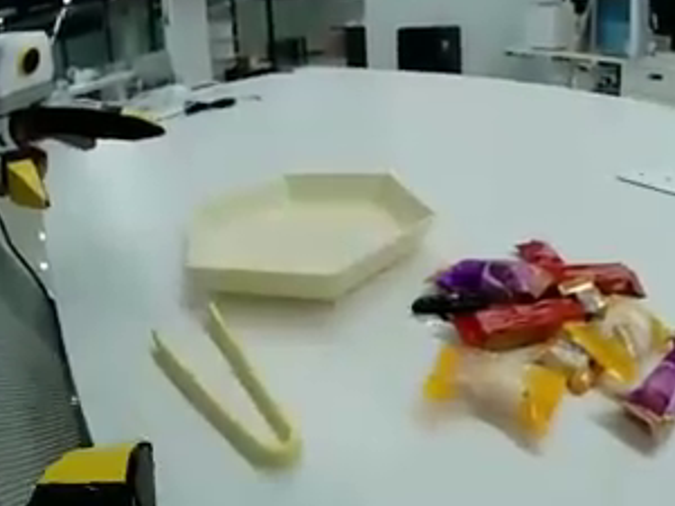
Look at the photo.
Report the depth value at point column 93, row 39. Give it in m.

About 5.383 m.

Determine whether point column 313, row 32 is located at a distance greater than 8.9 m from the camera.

No.

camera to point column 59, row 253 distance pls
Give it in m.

About 0.484 m.

